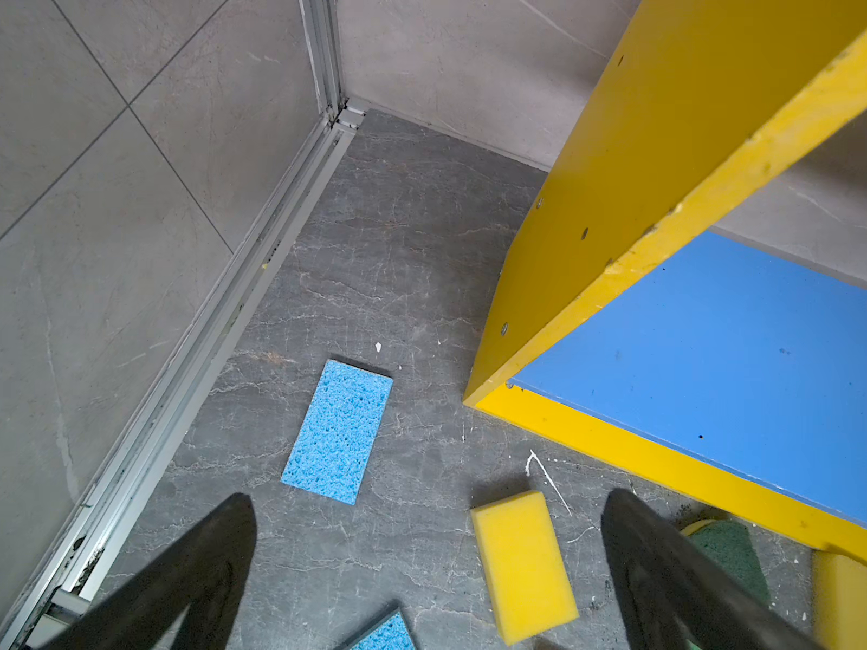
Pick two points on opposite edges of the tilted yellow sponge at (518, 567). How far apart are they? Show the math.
Physical size ~ 7.3 cm
Opposite edges: (485, 578), (561, 555)
Size in pixels = sqrt((561 - 485)**2 + (578 - 555)**2) = 79 px
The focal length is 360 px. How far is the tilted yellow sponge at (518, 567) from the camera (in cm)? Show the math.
Depth = focal length * physical size / size in pixels = 360 * 7.3 / 79 = 33.3 cm
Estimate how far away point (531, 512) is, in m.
0.348
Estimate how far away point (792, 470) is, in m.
0.273
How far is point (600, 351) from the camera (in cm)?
29.2
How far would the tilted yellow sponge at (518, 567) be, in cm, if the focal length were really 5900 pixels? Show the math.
Depth = focal length * physical size / size in pixels = 5900 * 7.3 / 79 = 545.2 cm
